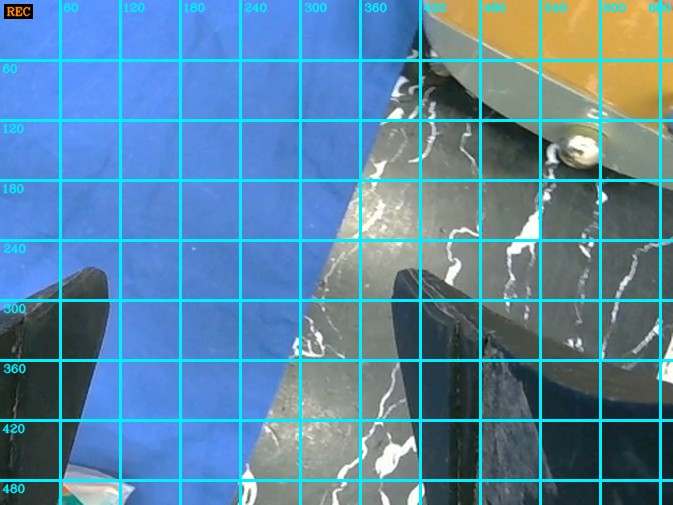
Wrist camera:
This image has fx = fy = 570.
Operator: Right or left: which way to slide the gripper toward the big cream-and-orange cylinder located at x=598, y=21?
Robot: right
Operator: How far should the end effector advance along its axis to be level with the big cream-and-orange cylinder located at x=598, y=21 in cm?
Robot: 9.6 cm
